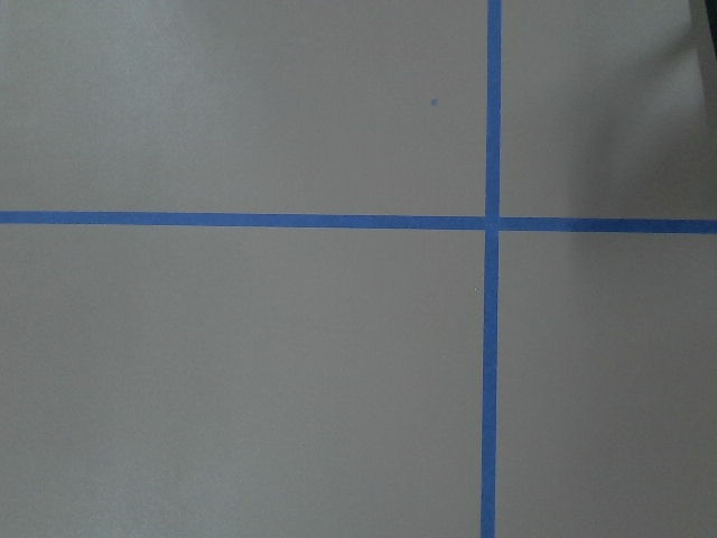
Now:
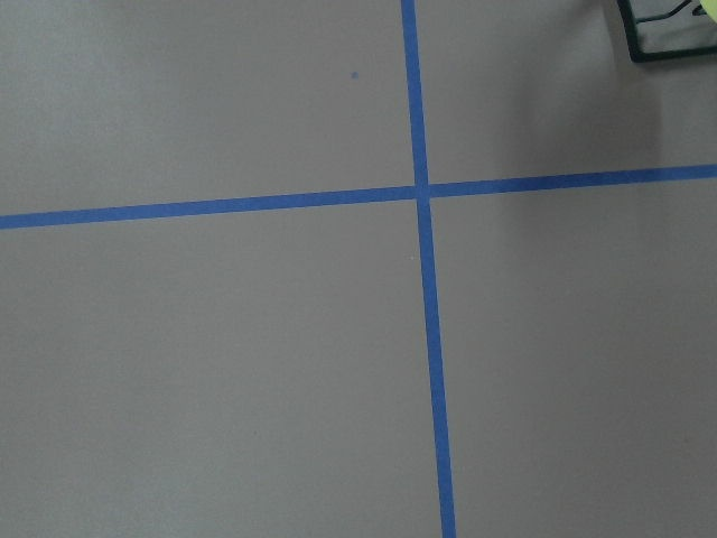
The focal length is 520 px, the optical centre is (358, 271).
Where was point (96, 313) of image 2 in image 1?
[165, 312]
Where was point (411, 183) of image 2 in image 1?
[482, 214]
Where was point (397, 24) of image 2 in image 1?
[481, 54]
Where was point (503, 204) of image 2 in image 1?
[574, 243]
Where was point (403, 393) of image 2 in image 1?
[454, 423]
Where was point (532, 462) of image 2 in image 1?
[580, 508]
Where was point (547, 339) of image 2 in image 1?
[607, 384]
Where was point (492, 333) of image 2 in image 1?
[550, 373]
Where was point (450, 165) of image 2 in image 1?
[523, 199]
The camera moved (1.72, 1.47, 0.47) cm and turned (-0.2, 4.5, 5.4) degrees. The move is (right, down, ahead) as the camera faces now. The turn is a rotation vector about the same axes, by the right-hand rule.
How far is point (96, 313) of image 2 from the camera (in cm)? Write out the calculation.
Same point in image 1: (165, 312)
Lens distortion: small
Without the rotation = (165, 312) rotated by (0.2, -4.5, -5.4) degrees = (122, 332)
Parallax in x = 122 − 96 = 26 px
Pixels from centre = 122 − 358 = -236 px
Depth = (focal length × move right − pixels from centre × move ahead) / parallax = (520 × 1.72 − (-236) × 0.47) / 26 = (894.4 − (-110.92)) / 26 = 1005.32 / 26 = 38.7 cm
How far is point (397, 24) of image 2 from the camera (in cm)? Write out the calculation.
Same point in image 1: (481, 54)
Lens distortion: small
Without the rotation = (481, 54) rotated by (0.2, -4.5, -5.4) degrees = (418, 46)
Parallax in y = 46 − 24 = 22 px
Pixels from centre = 46 − 271 = -225 px
Depth = (focal length × move down − pixels from centre × move ahead) / parallax = (520 × 1.47 − (-225) × 0.47) / 22 = (764.4 − (-105.75)) / 22 = 870.15 / 22 = 39.6 cm
